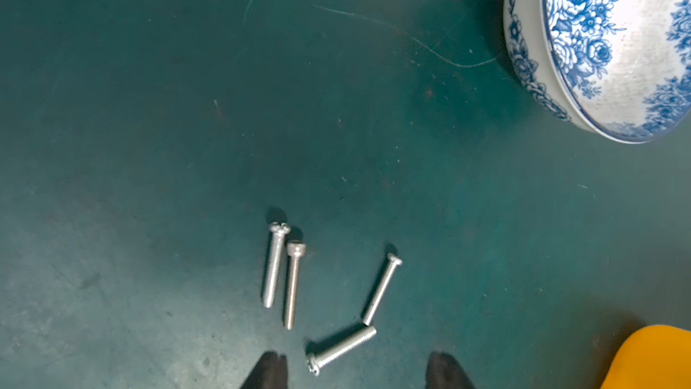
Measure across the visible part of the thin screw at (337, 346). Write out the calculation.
Physical span: about 3.1 cm
Edges: (308, 367), (369, 325)
Span in the image = sqrt((369 - 308)^2 + (367 - 325)^2) = 74 px
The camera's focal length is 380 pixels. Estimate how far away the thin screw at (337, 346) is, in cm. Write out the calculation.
Depth = focal length * physical span / span in the image = 380 * 3.1 / 74 = 15.9 cm
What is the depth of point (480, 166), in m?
0.205
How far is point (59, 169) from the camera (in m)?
0.137
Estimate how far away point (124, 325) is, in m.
0.144
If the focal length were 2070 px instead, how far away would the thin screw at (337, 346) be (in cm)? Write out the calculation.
Depth = focal length * physical span / span in the image = 2070 * 3.1 / 74 = 86.7 cm
